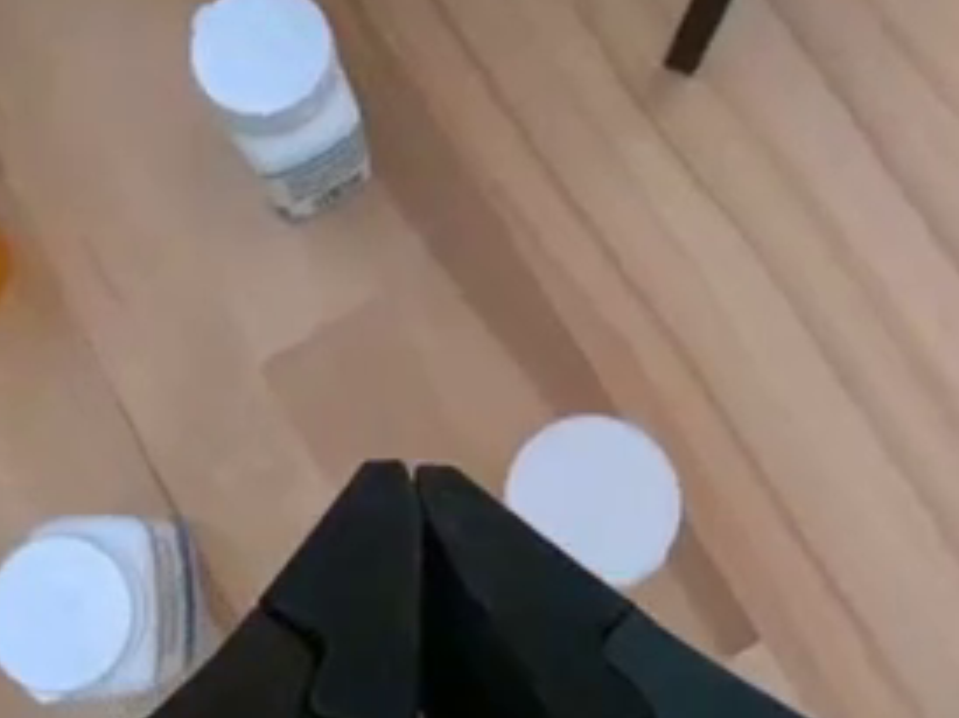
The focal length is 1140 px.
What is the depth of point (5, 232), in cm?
39.6
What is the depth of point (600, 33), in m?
0.385
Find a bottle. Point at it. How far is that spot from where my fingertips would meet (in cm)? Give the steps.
Where the fingertips would meet: at (423, 504), depth ≈ 10.9 cm
Bottle: at (264, 47), depth ≈ 30.8 cm
Ahead = object depth - fingertip depth = 30.8 - 10.9 = 19.9 cm
Right of the fingertips ≈ -2.4 cm
Down from the fingertips ≈ -9.0 cm
Total distance = sqrt(ahead^2 + right^2 + down^2) = sqrt(19.9^2 + (-2.4)^2 + (-9.0)^2) = 22.0 cm
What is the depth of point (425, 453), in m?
0.365
